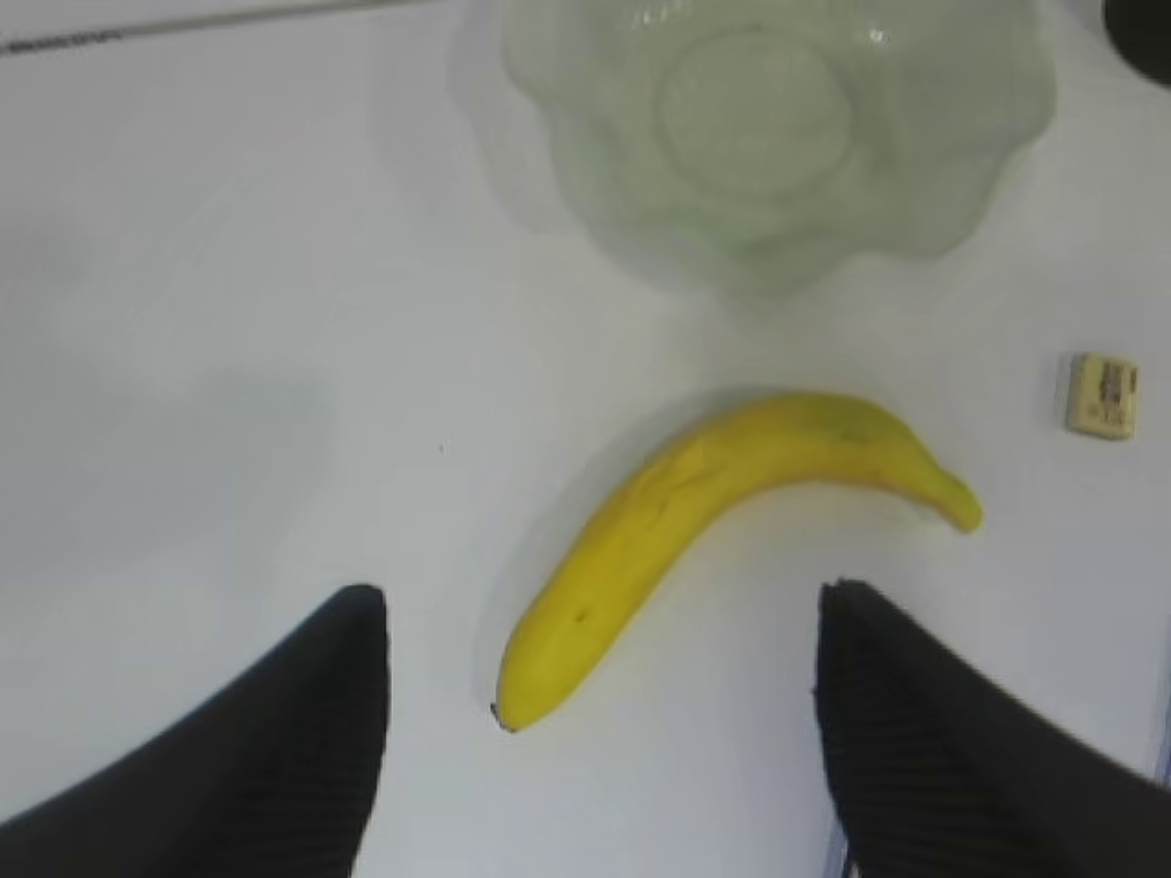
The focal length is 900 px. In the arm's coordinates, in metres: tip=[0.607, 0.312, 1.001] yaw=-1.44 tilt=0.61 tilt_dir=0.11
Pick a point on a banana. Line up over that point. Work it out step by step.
Banana: at (794, 438)
Where the gripper would land: (587, 634)
Gap right in the image ~ 0.077 m
Gap up in the image ~ 0.072 m
Image right, in the arm's axes = (cos(yaw), sin(yaw)) = (cos(-1.44), sin(-1.44)) = (0.130, -0.991)
Image up, in the arm's axes = (-sin(yaw), cos(yaw)) = (0.991, 0.130)
Move = gap right * image right + gap up * image up = 0.077 * (0.130, -0.991) + 0.072 * (0.991, 0.130) = (0.081, -0.067) m
Target = tip + move = (0.607, 0.312) + (0.081, -0.067) = (0.688, 0.245) m
Length of the move = sqrt(0.081**2 + (-0.067)**2) = 0.105 m
Lined up already (within 0.02 m)? 0.105 >= 0.02, so no
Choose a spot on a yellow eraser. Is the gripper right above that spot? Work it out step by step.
Yellow eraser: at (1104, 383)
Where the gripper would land: (587, 634)
Gap right in the image ~ 0.208 m
Gap up in the image ~ 0.101 m
Image right, in the arm's axes = (cos(yaw), sin(yaw)) = (cos(-1.44), sin(-1.44)) = (0.130, -0.991)
Image up, in the arm's axes = (-sin(yaw), cos(yaw)) = (0.991, 0.130)
Move = gap right * image right + gap up * image up = 0.208 * (0.130, -0.991) + 0.101 * (0.991, 0.130) = (0.127, -0.193) m
Target = tip + move = (0.607, 0.312) + (0.127, -0.193) = (0.734, 0.119) m
Length of the move = sqrt(0.127**2 + (-0.193)**2) = 0.231 m
Lined up (within 0.02 m)? 0.231 >= 0.02, so no
